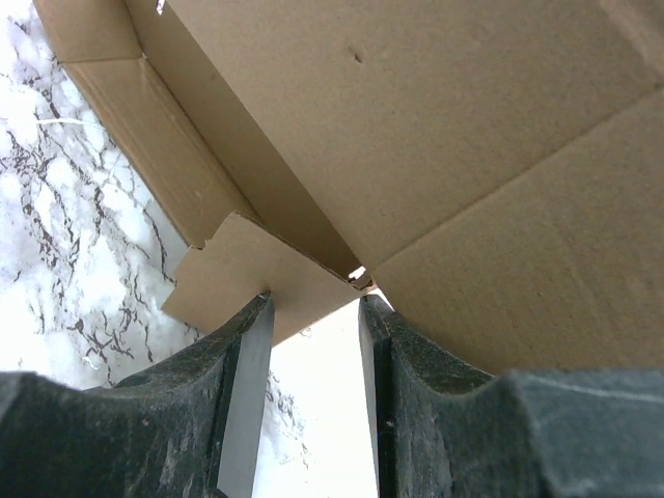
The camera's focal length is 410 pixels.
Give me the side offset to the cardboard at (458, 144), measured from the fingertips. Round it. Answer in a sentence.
The left-right offset of the cardboard at (458, 144) with respect to the end effector is 3 cm to the right.
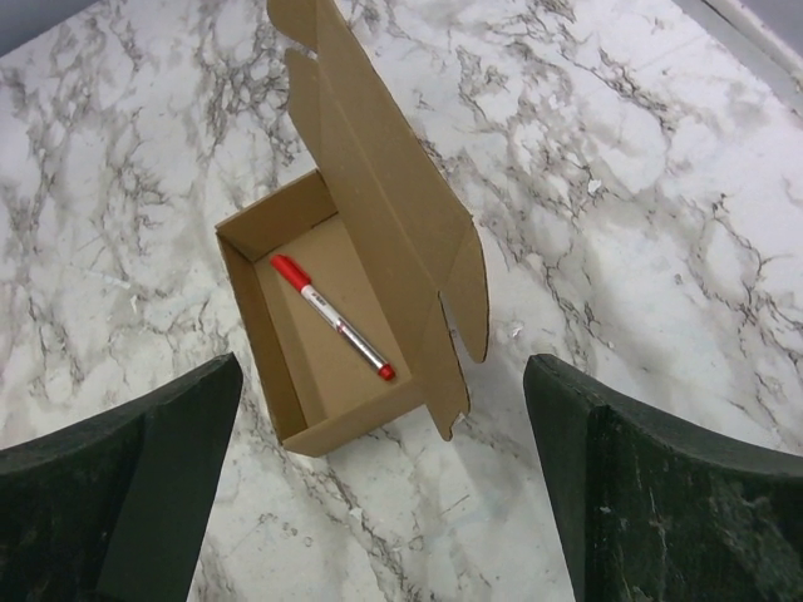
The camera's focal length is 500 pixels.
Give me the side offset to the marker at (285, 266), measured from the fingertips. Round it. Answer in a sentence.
The left-right offset of the marker at (285, 266) with respect to the end effector is 8 cm to the left.
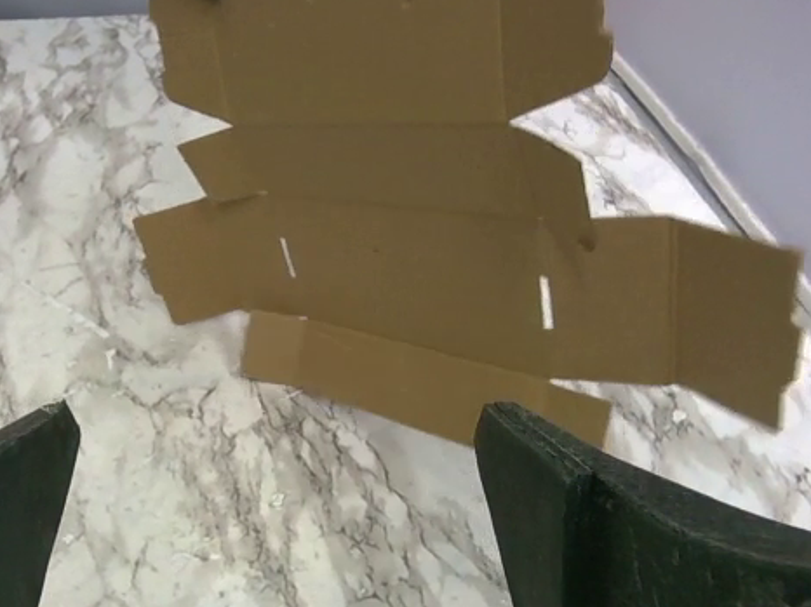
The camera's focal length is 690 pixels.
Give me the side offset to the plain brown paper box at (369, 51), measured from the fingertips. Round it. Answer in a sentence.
The left-right offset of the plain brown paper box at (369, 51) with respect to the end effector is 4 cm to the right.
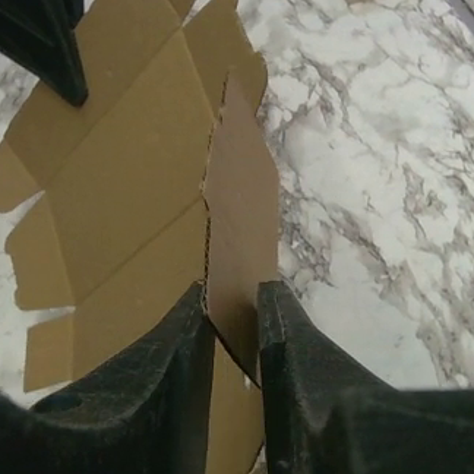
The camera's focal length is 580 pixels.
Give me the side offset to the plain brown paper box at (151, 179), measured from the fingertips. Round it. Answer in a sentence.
The left-right offset of the plain brown paper box at (151, 179) with respect to the end effector is 6 cm to the left.
